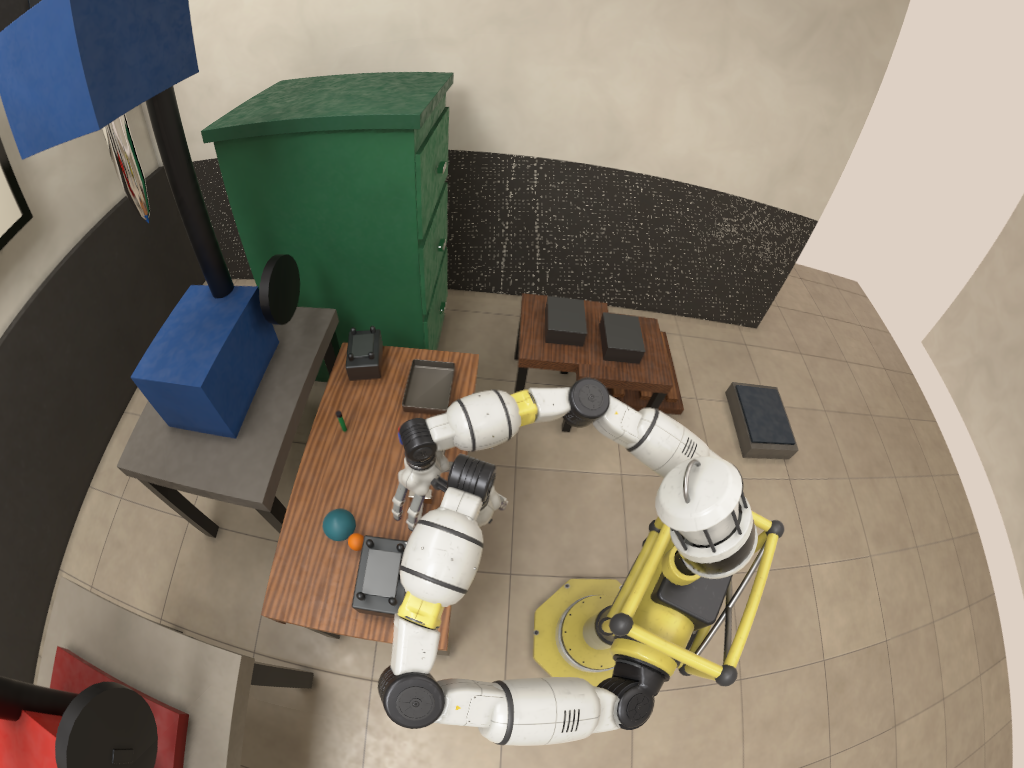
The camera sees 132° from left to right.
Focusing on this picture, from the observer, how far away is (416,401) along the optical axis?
1.738 m

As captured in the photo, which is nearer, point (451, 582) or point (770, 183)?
point (451, 582)

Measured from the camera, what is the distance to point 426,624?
2.415ft

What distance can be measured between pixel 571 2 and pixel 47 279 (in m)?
3.236

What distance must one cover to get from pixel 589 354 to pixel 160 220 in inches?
124.73

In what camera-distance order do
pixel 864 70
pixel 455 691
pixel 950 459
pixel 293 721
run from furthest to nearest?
pixel 950 459, pixel 864 70, pixel 293 721, pixel 455 691

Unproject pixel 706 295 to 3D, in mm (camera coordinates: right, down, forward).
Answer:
(1492, -679, 3156)

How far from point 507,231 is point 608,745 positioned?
3000 mm

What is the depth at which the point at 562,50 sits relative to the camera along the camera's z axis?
188.9 cm

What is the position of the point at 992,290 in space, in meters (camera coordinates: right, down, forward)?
(4.993, -0.972, 2.604)

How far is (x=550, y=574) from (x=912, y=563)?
2.696 metres

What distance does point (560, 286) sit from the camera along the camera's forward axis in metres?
3.197

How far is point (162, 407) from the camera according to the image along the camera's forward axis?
1324mm

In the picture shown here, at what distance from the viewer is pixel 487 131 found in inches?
90.40

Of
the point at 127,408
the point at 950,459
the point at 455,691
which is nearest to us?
the point at 455,691

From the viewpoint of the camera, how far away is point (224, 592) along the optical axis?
175.8 centimetres

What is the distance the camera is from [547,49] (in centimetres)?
189.0

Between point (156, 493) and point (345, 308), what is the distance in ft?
4.280

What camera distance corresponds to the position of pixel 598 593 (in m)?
1.956

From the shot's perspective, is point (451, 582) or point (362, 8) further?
point (362, 8)

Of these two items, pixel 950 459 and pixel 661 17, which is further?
pixel 950 459

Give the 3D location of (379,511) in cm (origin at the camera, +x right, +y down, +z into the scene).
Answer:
(-45.4, 43.7, 144.2)

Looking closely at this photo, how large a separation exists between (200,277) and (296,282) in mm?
2313
